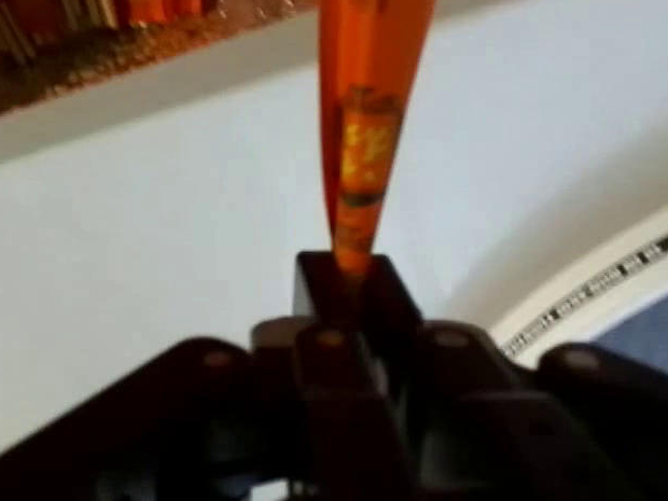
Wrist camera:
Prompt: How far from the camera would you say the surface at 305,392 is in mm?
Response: 108

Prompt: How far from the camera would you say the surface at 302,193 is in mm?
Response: 297

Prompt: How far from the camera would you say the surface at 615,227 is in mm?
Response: 331

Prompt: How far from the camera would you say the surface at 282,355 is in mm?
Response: 131

